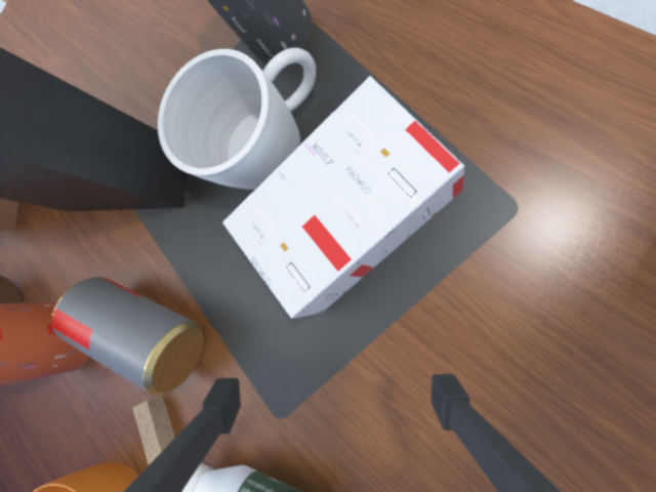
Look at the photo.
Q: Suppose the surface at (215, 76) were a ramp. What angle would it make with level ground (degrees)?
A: 87°
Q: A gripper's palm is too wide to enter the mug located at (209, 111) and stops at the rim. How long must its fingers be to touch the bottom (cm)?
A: 7.6 cm
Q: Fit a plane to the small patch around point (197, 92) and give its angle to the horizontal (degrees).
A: 87°
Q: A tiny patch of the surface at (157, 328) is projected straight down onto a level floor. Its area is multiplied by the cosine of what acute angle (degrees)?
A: 49°
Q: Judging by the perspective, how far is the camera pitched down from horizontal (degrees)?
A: 70°
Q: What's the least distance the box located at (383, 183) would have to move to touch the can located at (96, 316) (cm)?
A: 9.0 cm
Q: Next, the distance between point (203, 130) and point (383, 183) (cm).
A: 18.5 cm
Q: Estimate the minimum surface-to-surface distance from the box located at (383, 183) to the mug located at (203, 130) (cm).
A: 1.6 cm
